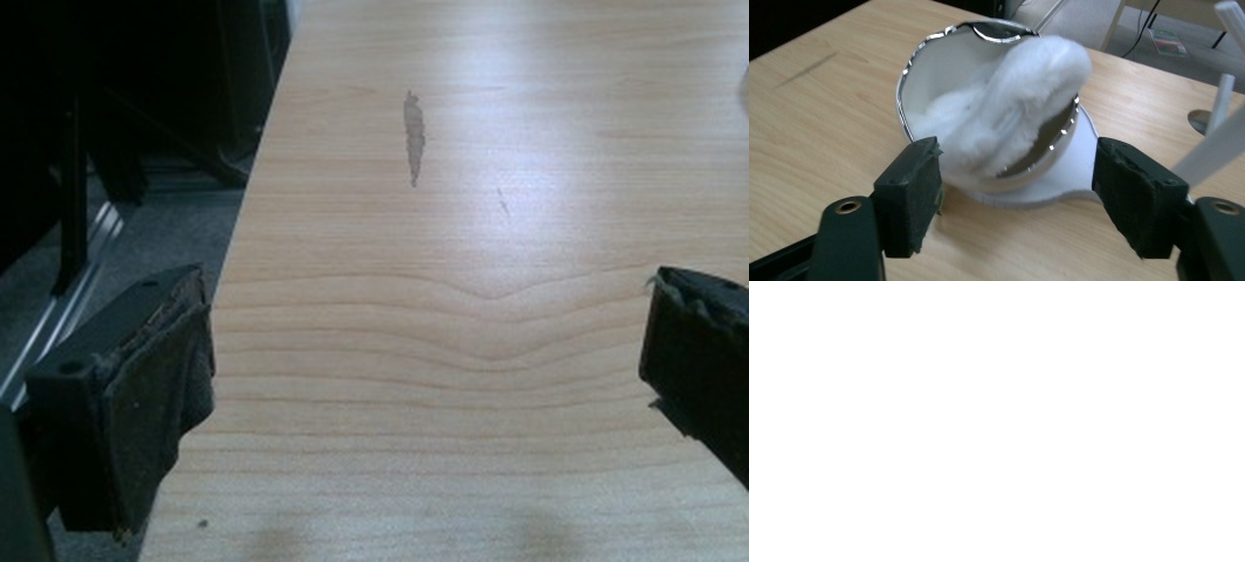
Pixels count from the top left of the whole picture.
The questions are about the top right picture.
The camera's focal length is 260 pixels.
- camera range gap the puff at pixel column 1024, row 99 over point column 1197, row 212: 6.8 centimeters.
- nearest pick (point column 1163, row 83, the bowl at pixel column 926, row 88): The bowl at pixel column 926, row 88.
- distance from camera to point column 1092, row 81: 33.8 centimeters.
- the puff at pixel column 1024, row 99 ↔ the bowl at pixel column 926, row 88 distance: 11.5 centimeters.
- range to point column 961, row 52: 20.9 centimeters.
